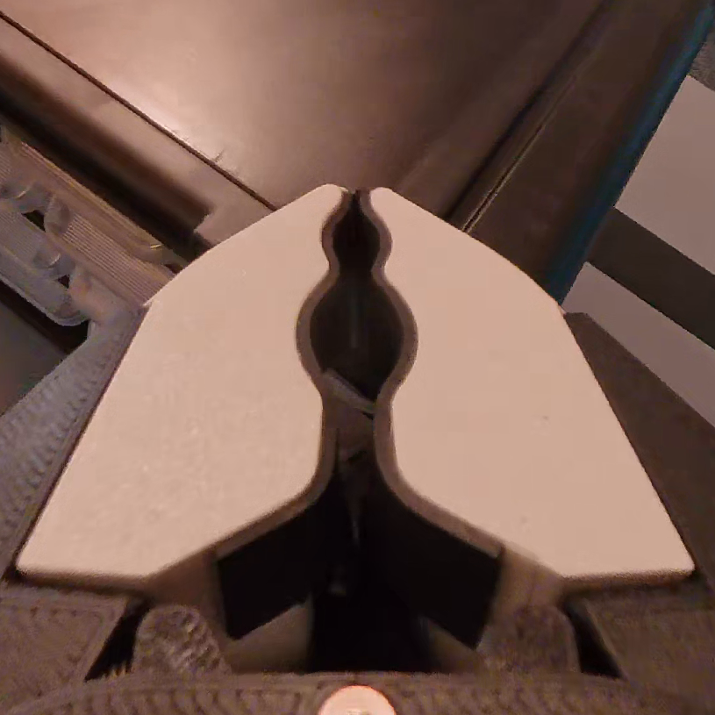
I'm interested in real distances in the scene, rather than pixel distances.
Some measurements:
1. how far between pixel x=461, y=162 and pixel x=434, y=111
roughly 15 millimetres
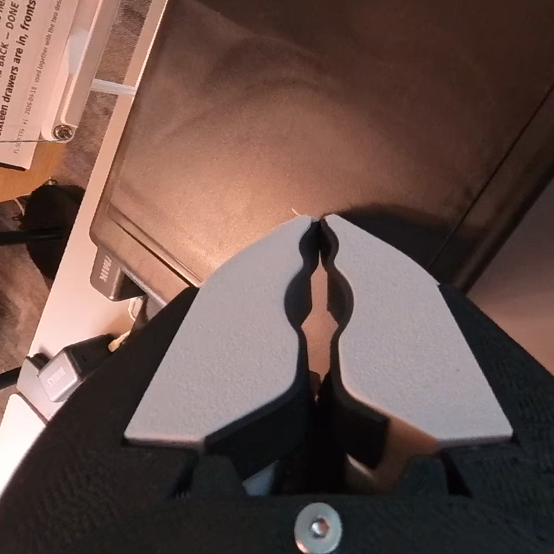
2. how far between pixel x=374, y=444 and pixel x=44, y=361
roughly 660 millimetres
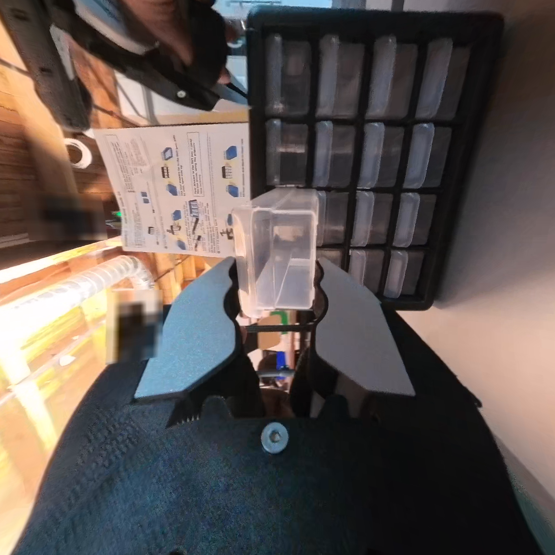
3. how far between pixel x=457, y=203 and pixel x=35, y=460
roughly 3840 millimetres
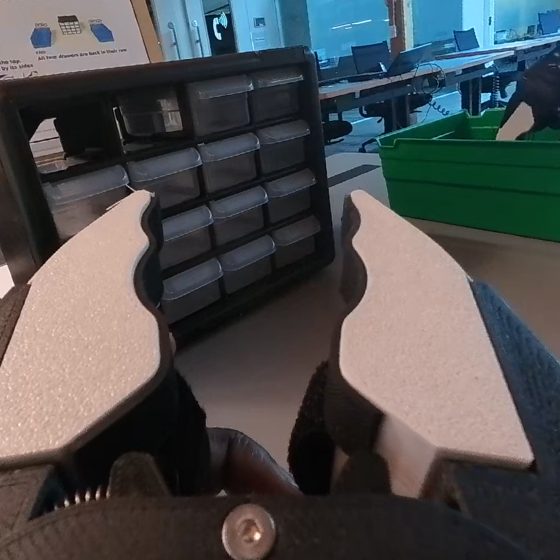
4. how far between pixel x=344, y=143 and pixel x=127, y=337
roughly 5032 millimetres
